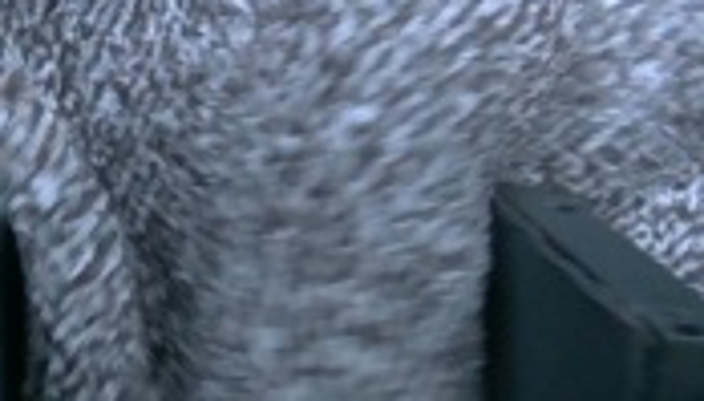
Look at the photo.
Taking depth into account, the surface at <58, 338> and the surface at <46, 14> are 1.4 inches apart.
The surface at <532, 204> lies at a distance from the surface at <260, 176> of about 1.1 inches.
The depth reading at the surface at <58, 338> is 3.2 inches.
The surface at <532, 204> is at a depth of 3.8 inches.
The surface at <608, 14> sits 4.6 inches from the camera.
